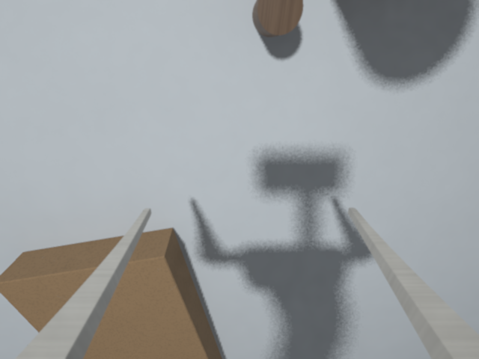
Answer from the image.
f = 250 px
how much distance between gripper fingers and the surface at (43, 228)
Tell me briefly.
0.188 m away.
Estimate the straight-line distance from the gripper tips to the cylinder. Tell me briefly.
0.100 m, roughly.
Estimate the left/right move needed to align the gripper with the box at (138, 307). Tell me briefly.
Should be 0.092 m left.
Teleop check: in the wrist view, should I jog up or down to line up with the box, and how far? Tell me briefly.
That's 0.116 m down, gripper frame.
which one closer to gripper, the surface at (211, 171) or the surface at (290, 70)? Tell me briefly.
The surface at (211, 171) is nearest.
Looking at this photo, what's the depth of the box? Tell me briefly.
The depth is 0.210 m.
